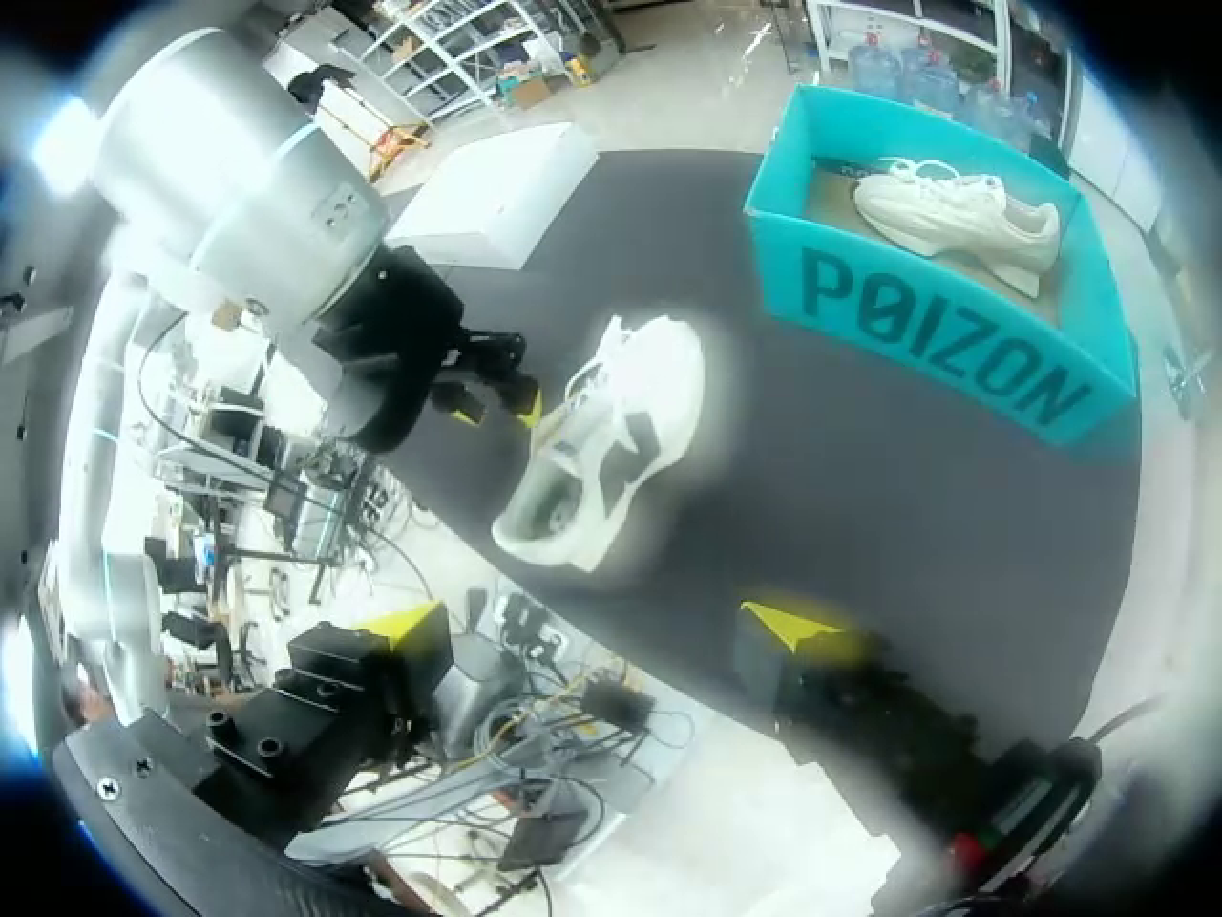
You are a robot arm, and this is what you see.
Input: Switching sharp focus from the sneaker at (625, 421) to the white shoebox, should the focus distance move farther or nearer?
Output: farther
Input: First claim: the white shoebox is closer to the camera than the sneaker. Second claim: the sneaker is closer to the camera than the white shoebox. Which should be accepted, the second claim or the first claim?
Output: the second claim
Input: Suppose the image is a map with north at the bottom. Is the white shoebox north of the sneaker?
Output: no
